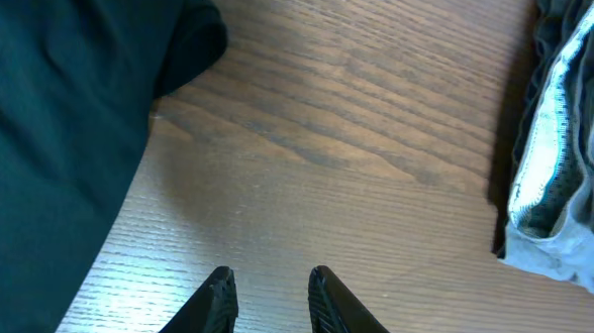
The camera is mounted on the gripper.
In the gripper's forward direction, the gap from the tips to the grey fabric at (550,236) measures 111 millimeters.
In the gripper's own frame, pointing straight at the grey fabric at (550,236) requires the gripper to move down.
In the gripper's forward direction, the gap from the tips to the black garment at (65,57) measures 98 millimeters.
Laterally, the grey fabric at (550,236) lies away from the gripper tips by 193 millimeters to the right.
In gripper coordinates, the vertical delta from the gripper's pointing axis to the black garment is 50 millimeters up.
